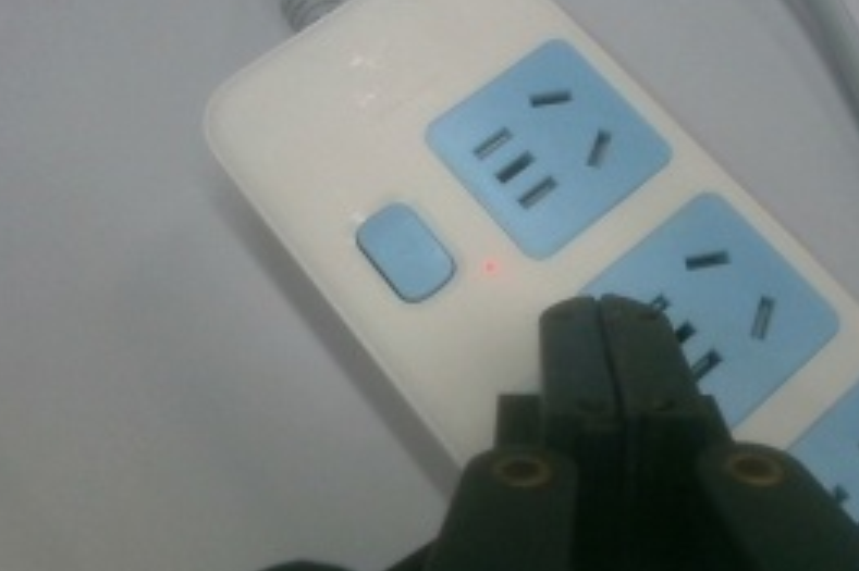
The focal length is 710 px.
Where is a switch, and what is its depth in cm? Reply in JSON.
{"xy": [406, 252], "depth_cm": 12.4}
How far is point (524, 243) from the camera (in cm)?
12.5
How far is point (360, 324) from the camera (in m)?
0.120
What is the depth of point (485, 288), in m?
0.122
